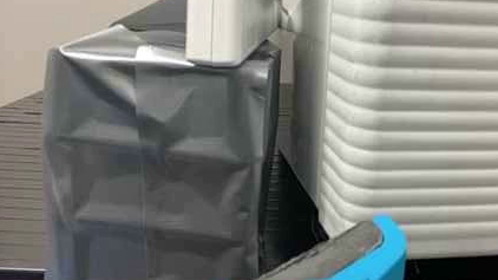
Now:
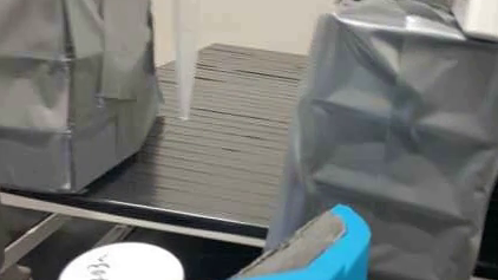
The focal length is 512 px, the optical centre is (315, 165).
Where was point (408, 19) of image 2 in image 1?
[141, 49]
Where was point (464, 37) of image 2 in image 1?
[192, 63]
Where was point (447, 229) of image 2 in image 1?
[224, 252]
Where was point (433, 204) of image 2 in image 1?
[204, 229]
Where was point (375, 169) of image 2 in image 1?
[139, 201]
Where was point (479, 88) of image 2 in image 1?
[219, 112]
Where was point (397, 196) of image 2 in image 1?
[166, 225]
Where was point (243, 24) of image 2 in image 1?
hidden
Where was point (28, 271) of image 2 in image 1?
out of view
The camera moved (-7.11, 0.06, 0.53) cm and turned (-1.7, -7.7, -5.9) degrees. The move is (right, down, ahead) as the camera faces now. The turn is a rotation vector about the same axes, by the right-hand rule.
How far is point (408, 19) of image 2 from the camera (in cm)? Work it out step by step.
Same point in image 1: (141, 49)
Lens distortion: small
With the camera's turn undone = (141, 49) rotated by (1.7, 7.7, 5.9) degrees = (227, 24)
Shift in x = 227 - 408 = -181 px
Pixels from centre = 227 - 315 = -88 px
Depth = (focal length * move right - pixels from centre * move ahead) / shift = (512 * (-7.11) - (-88) * 0.53) / (-181) = (-3640.32 - (-46.64)) / (-181) = -3593.68 / (-181) = 19.9 cm
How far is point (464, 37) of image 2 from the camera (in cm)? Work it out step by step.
Same point in image 1: (192, 63)
Lens distortion: small
With the camera's turn undone = (192, 63) rotated by (1.7, 7.7, 5.9) degrees = (274, 41)
Shift in x = 274 - 464 = -190 px
Pixels from centre = 274 - 315 = -41 px
Depth = (focal length * move right - pixels from centre * move ahead) / shift = (512 * (-7.11) - (-41) * 0.53) / (-190) = (-3640.32 - (-21.73)) / (-190) = -3618.59 / (-190) = 19.0 cm
